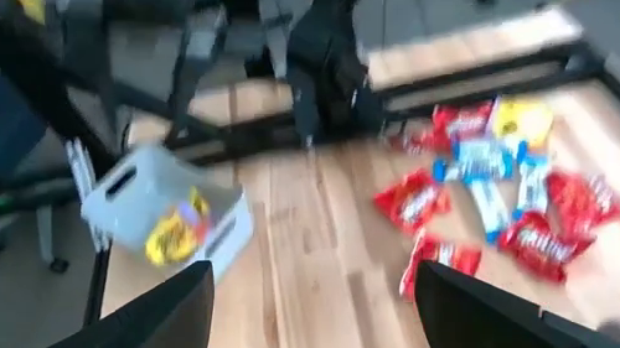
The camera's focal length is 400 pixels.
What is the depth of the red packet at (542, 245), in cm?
44.3
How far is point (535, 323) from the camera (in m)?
0.069
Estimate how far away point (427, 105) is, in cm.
59.5
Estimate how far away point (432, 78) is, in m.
0.623
